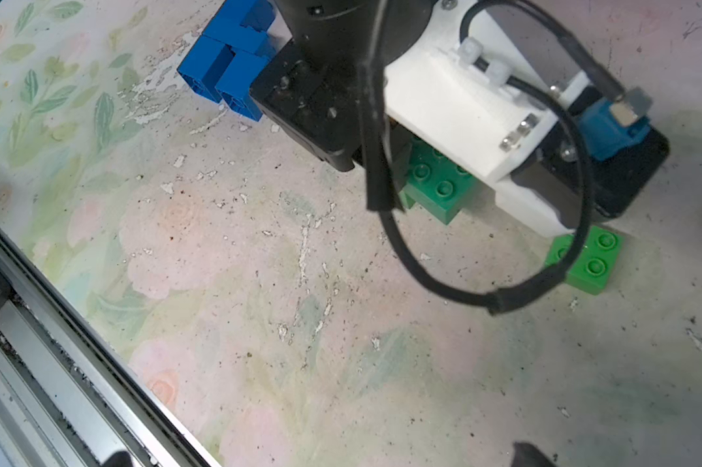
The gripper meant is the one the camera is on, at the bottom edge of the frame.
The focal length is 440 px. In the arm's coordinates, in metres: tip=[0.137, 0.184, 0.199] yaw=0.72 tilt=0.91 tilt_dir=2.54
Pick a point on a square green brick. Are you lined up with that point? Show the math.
Square green brick: pixel (590, 272)
Spot straight below the gripper: (412, 435)
Gap right in the image ≈ 0.107 m
Gap up in the image ≈ 0.079 m
Image right, in the arm's axes = (cos(yaw), sin(yaw)) = (cos(0.72), sin(0.72)) = (0.752, 0.659)
Image up, in the arm's axes = (-sin(yaw), cos(yaw)) = (-0.659, 0.752)
Move = gap right × image right + gap up × image up = 0.107 × (0.752, 0.659) + 0.079 × (-0.659, 0.752) = (0.028, 0.130) m
Target = tip + move = (0.137, 0.184) + (0.028, 0.130) = (0.165, 0.314) m
Length of the move = √(0.028² + 0.130²) = 0.133 m
Lined up (within 0.02 m)? 0.133 ≥ 0.02, so no
